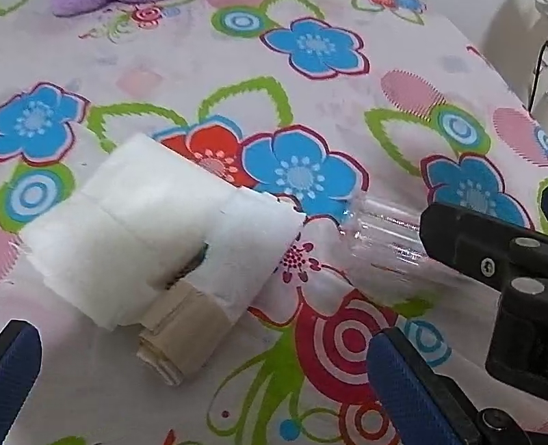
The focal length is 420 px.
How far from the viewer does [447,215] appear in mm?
123

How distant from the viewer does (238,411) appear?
0.517 feet

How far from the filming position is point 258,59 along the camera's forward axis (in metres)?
0.29

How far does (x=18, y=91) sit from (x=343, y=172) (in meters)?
0.23

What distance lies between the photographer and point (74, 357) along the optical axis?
6.25 inches

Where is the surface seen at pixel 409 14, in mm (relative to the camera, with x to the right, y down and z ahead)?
(144, -204, 372)

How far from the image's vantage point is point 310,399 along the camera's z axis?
0.540ft

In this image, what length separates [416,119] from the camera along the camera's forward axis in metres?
0.27

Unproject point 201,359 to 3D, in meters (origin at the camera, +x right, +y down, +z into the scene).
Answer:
(-0.027, 0.053, 0.155)

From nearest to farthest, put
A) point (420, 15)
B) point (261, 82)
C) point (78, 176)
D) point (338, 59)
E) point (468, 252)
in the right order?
point (468, 252)
point (78, 176)
point (261, 82)
point (338, 59)
point (420, 15)

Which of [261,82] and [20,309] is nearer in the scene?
[20,309]

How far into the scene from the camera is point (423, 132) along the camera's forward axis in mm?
266

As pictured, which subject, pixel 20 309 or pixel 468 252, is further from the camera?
pixel 20 309

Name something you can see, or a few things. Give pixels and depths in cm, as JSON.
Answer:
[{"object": "flowered tablecloth", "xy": [183, 59], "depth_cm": 28.5}, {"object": "beige folded cloth", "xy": [187, 335], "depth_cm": 15.3}]

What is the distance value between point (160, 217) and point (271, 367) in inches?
3.14

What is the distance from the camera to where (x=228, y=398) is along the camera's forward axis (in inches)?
6.30

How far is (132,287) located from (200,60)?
0.630ft

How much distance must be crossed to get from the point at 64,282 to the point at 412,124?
0.23 metres
